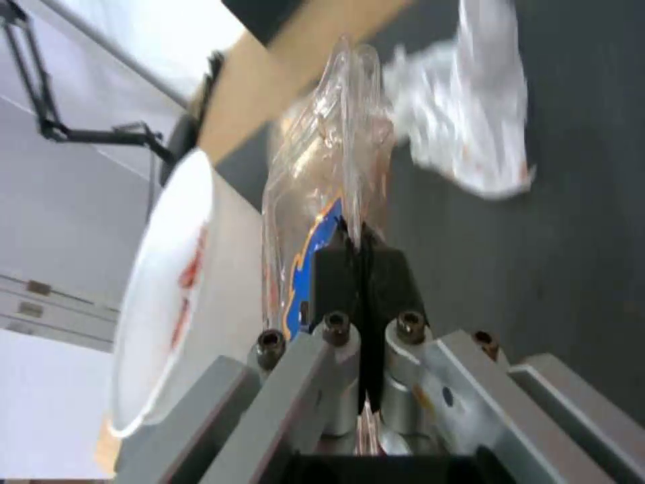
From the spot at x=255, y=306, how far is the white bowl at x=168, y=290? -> 16.8 cm.
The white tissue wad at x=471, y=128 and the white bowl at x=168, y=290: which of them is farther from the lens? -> The white bowl.
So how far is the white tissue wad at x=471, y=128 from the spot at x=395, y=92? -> 6.9 cm.
